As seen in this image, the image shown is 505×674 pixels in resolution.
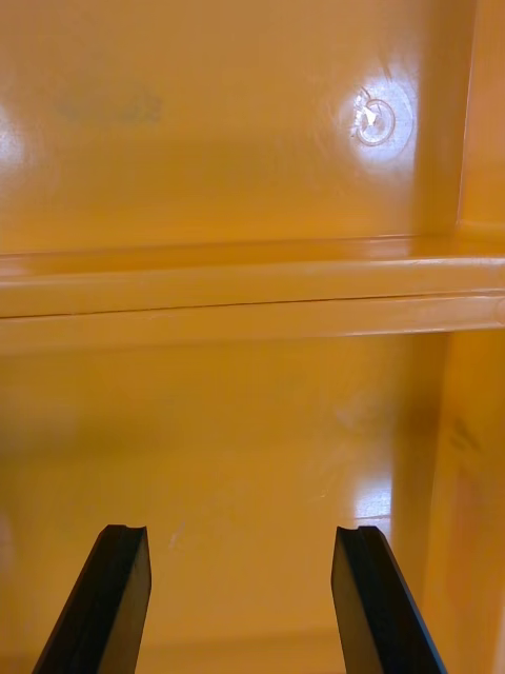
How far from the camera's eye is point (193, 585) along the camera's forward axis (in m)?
0.271

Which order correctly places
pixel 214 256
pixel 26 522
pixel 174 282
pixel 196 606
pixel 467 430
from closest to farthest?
pixel 174 282
pixel 214 256
pixel 467 430
pixel 26 522
pixel 196 606

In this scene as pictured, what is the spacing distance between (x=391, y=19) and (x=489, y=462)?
223mm

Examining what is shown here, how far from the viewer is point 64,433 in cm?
23.8

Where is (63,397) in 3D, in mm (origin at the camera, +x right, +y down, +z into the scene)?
(-101, 34, 232)

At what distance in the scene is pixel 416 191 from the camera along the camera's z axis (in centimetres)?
21.5

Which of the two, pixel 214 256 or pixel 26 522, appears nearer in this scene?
pixel 214 256

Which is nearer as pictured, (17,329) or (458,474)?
(17,329)

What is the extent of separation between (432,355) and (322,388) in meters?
0.066

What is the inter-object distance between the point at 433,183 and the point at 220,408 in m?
0.167

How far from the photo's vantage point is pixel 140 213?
209 mm

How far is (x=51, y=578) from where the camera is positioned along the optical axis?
263 mm

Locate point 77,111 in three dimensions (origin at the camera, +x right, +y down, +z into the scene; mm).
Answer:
(-79, -107, 195)

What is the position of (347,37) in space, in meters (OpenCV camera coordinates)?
(0.049, -0.141, 0.193)

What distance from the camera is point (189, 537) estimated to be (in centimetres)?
26.1

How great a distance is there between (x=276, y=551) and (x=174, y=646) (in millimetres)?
102

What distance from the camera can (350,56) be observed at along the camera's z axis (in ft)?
0.642

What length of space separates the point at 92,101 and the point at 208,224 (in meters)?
0.078

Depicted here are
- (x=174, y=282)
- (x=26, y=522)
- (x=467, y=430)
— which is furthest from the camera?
(x=26, y=522)

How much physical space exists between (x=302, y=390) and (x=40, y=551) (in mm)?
192

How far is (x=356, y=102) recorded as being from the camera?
0.201m

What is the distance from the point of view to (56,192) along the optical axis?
0.204 meters

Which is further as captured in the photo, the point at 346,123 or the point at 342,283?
the point at 346,123
